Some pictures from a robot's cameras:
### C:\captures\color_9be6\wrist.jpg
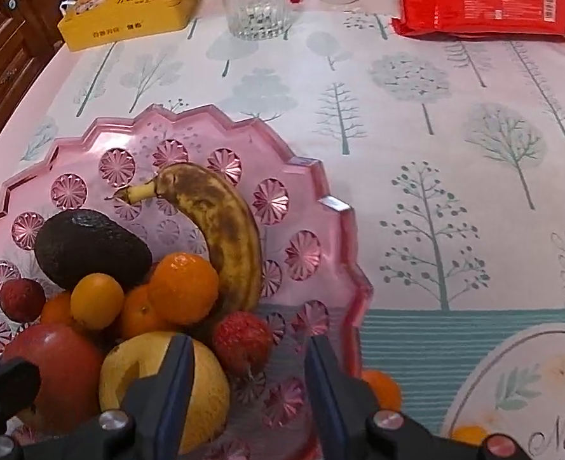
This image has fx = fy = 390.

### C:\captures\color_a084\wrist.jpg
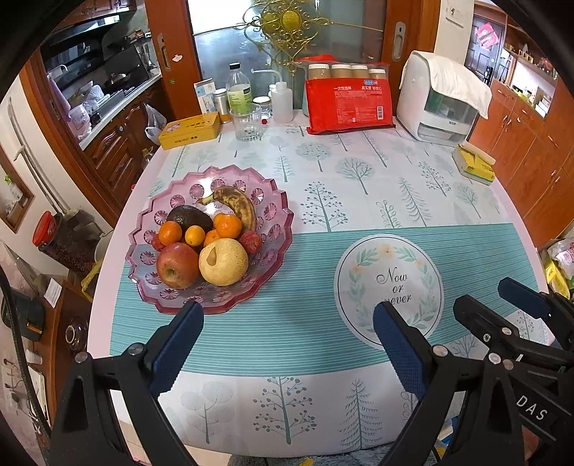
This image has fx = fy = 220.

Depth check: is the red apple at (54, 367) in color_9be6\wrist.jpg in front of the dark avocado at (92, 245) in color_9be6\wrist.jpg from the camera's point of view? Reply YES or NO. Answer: YES
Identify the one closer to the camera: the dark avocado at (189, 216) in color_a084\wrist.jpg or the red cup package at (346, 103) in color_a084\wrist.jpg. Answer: The dark avocado.
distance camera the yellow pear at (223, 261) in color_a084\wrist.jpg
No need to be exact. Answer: That's 28 cm.
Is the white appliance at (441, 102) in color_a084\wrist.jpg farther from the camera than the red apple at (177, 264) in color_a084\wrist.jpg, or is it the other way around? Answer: It's the white appliance.
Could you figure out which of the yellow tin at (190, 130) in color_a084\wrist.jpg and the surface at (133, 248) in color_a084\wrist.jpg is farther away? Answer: The yellow tin at (190, 130) in color_a084\wrist.jpg sits farther back.
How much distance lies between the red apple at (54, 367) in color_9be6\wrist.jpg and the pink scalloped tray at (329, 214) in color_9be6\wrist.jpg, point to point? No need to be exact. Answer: I'd say 17 cm.
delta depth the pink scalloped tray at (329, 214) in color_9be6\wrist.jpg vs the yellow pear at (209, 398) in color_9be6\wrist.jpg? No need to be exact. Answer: Estimated 4 cm.
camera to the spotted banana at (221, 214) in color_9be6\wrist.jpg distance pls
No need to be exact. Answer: Roughly 23 cm.
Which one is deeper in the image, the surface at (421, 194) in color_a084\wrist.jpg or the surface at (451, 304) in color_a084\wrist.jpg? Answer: It's the surface at (421, 194) in color_a084\wrist.jpg.
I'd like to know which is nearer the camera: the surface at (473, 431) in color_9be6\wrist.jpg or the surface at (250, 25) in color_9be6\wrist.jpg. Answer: The surface at (473, 431) in color_9be6\wrist.jpg, it seems.
